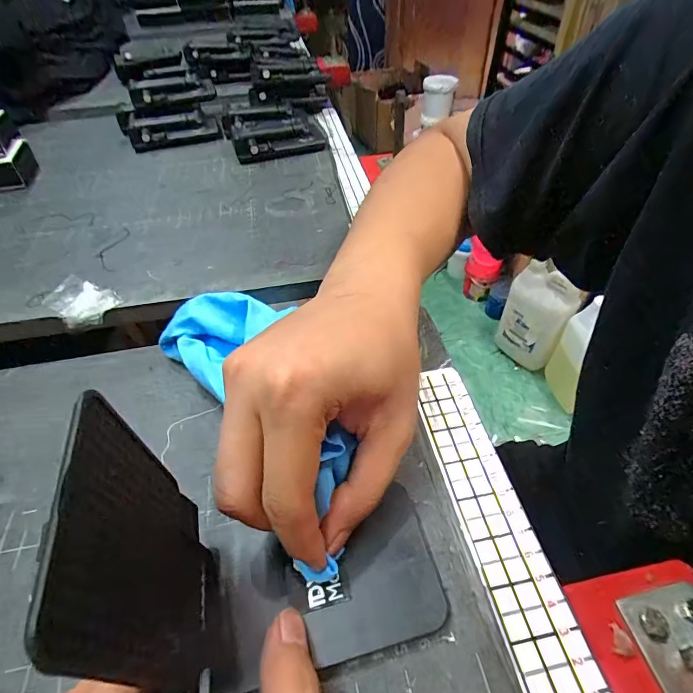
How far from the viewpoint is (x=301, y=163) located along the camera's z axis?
18.23 inches

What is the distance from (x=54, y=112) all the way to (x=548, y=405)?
4.257 feet

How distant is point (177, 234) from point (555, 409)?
114.4 cm

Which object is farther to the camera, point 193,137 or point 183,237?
point 193,137

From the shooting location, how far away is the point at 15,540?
0.202 metres

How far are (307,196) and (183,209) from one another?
0.407 ft

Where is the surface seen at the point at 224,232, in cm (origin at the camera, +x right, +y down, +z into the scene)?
(-11.3, -10.6, 38.0)

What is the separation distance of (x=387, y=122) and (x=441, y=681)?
2574mm

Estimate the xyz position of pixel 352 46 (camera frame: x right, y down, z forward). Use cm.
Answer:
(3.0, -161.0, 219.8)

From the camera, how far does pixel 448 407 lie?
0.244m

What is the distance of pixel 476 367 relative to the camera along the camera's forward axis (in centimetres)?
131.7

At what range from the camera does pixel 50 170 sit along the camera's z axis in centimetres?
46.6

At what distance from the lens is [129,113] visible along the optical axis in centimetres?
54.5

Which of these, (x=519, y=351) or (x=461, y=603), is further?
(x=519, y=351)

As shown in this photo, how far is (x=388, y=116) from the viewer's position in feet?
7.751

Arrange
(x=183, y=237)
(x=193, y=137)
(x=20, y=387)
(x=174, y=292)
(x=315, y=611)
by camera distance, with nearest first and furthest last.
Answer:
(x=315, y=611) < (x=20, y=387) < (x=174, y=292) < (x=183, y=237) < (x=193, y=137)

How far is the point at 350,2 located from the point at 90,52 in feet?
6.601

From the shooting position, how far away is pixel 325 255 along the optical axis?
0.346m

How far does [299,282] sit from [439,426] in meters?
0.163

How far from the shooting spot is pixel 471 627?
0.561ft

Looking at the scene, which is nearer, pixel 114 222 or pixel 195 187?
pixel 114 222

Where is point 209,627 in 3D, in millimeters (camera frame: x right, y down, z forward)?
(-55, 112, 164)

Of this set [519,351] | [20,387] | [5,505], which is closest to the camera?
[5,505]
